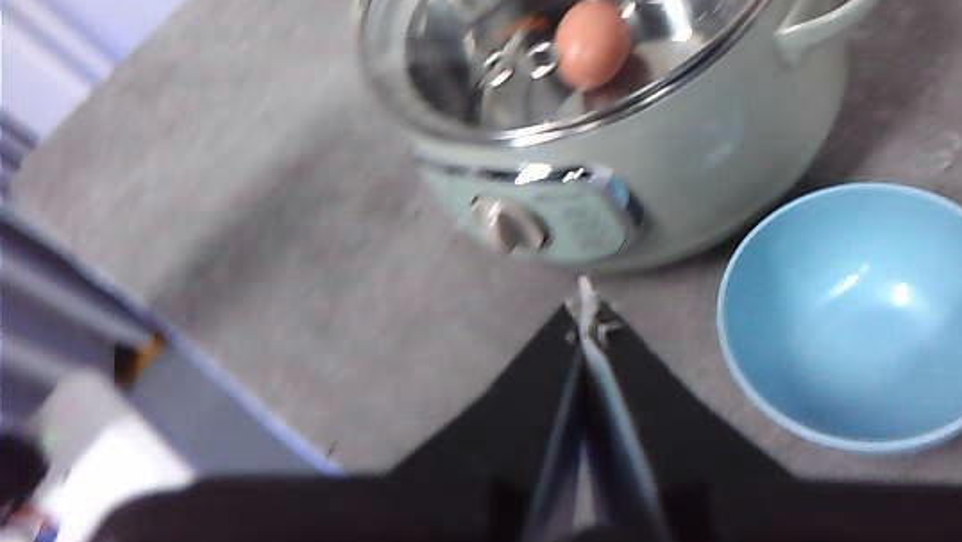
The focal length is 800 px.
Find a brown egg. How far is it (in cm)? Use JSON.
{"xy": [590, 40], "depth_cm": 44.5}
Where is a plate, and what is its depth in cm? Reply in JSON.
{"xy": [871, 312], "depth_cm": 37.6}
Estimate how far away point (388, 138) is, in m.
0.596
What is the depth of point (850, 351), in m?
0.370
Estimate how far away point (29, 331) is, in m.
1.444
